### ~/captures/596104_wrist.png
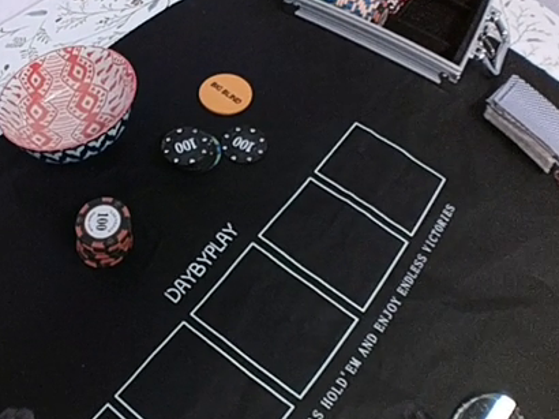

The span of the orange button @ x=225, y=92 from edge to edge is 50 millimetres.
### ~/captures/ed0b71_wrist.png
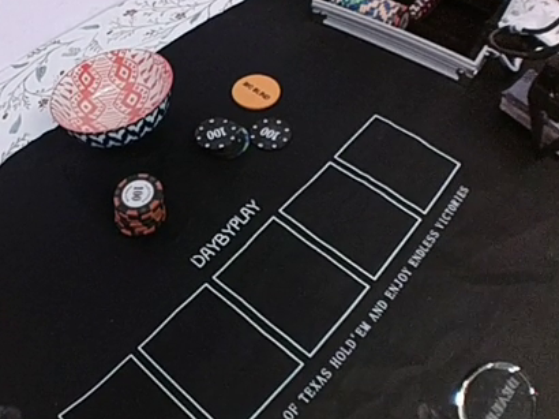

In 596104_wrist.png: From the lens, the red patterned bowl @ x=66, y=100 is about 399 millimetres away.
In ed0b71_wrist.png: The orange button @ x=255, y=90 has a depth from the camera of 457 millimetres.
